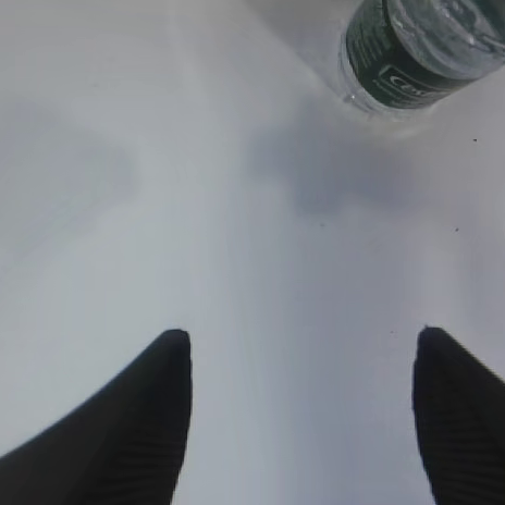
- How much reach is still needed along the approach axis to get level with the bottle in centimetres?
- 10.4 centimeters
- is the gripper right of the bottle
- No
- in my own camera frame should I move up or down so I'm pointing straight at the bottle
- Up
